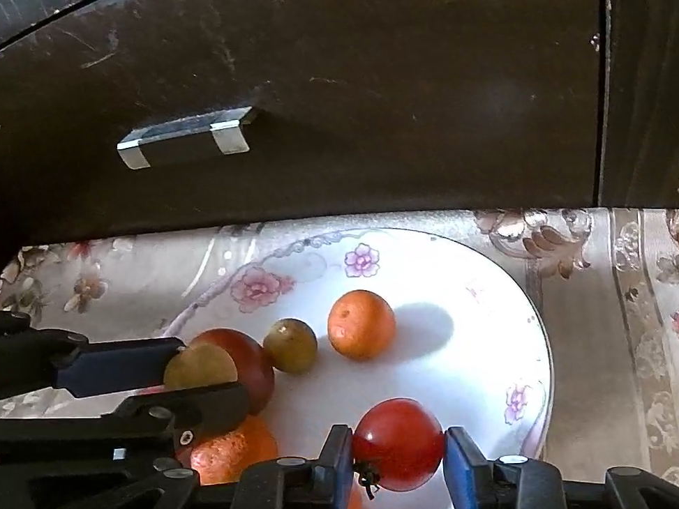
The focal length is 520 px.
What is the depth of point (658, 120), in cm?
22.1
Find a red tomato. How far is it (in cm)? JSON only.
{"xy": [398, 444], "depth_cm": 13.6}
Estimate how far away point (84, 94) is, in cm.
26.6
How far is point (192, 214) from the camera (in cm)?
32.0
